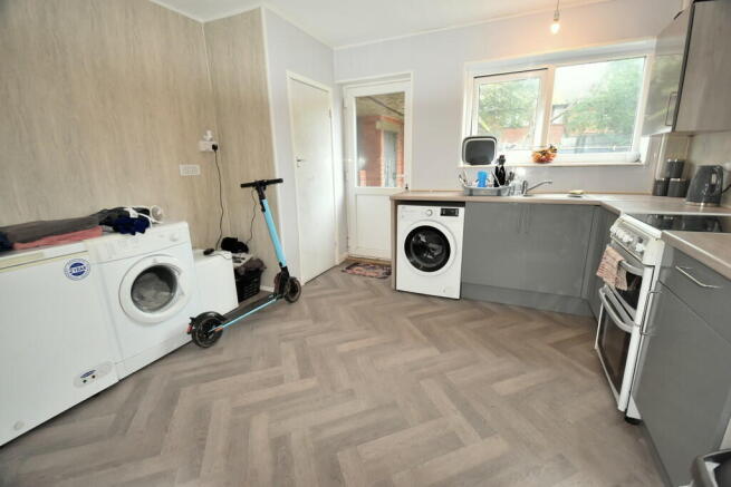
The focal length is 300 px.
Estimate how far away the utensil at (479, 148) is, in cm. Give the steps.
Edge pixels: (461, 150), (496, 150)
Actual size ≈ 36.1 cm
Size in the image = 496 - 461 = 35 px
Distance = focal length · actual size / size in the image = 300 · 36.1 / 35 = 309.4 cm
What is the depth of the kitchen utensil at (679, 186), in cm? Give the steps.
Edge pixels: (667, 188), (688, 188)
Actual size ≈ 16.7 cm
Size in the image = 688 - 667 = 21 px
Distance = focal length · actual size / size in the image = 300 · 16.7 / 21 = 238.6 cm
